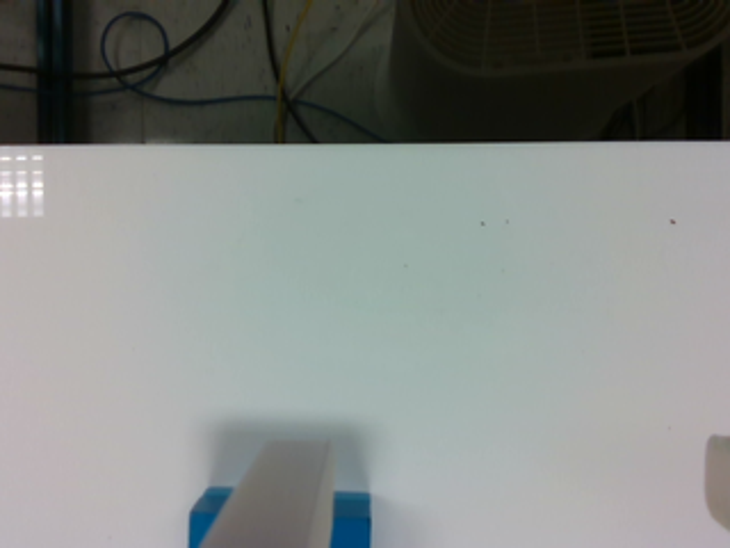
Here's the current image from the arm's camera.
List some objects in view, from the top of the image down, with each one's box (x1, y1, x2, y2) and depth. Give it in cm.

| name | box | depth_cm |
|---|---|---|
| black cable | [0, 0, 230, 80] | 127.1 |
| blue box | [189, 486, 372, 548] | 26.8 |

